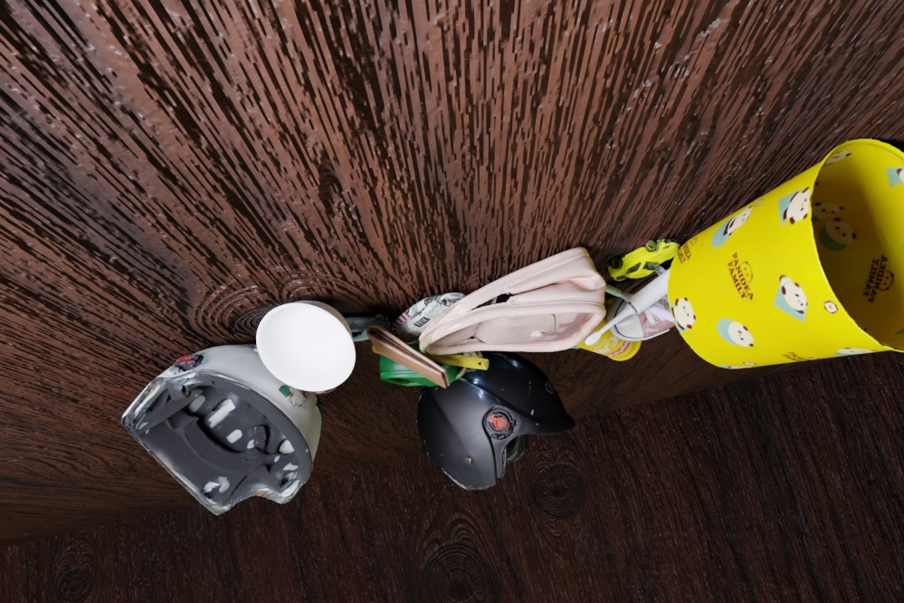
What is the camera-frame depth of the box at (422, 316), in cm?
111.3
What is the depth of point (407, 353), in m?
1.082
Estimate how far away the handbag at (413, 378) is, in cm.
123.7
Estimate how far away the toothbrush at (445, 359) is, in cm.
113.5
